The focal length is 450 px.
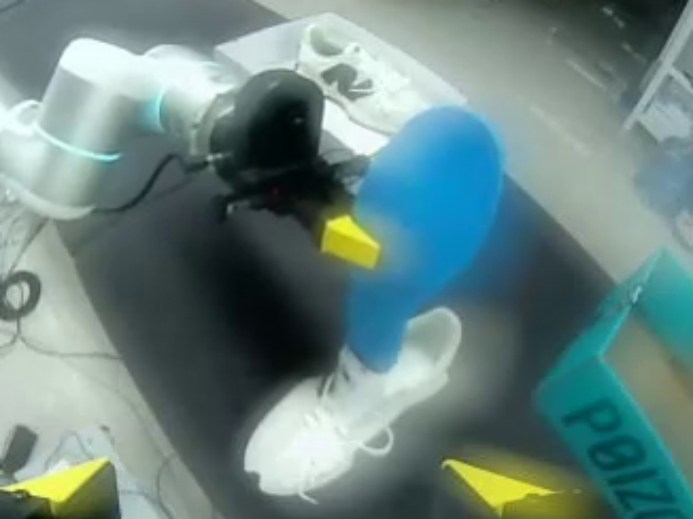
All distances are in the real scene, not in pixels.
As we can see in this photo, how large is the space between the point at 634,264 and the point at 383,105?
1778 mm

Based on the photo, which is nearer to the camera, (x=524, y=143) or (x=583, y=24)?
(x=524, y=143)

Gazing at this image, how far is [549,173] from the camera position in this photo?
2.080 meters

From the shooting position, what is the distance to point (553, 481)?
0.509 meters

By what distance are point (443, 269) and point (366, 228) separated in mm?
63

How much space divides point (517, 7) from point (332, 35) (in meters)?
3.332

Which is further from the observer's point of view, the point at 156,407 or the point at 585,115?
the point at 585,115

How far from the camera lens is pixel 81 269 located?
0.570 metres

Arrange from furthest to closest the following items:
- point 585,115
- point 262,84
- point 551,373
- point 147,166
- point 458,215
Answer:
point 585,115 > point 147,166 > point 551,373 > point 262,84 > point 458,215

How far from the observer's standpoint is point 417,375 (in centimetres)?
51.2

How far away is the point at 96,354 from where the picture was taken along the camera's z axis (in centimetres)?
123.6

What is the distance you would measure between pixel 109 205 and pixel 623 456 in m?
0.821

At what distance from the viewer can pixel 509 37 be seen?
2.815m

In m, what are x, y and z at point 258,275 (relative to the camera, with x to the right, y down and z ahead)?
(-0.120, 0.021, 0.605)

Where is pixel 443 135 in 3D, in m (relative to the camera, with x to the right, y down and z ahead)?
(0.053, -0.067, 0.231)

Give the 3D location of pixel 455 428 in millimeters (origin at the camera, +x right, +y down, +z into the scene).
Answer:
(144, 210, 532)

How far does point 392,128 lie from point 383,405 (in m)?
0.495

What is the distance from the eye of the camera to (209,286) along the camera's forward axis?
0.585 metres

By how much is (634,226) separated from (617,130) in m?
0.822

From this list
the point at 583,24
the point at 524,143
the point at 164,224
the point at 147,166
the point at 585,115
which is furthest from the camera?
the point at 583,24

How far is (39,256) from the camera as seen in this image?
1.382 m

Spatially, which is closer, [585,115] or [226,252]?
[226,252]

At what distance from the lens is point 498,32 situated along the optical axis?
2.820m
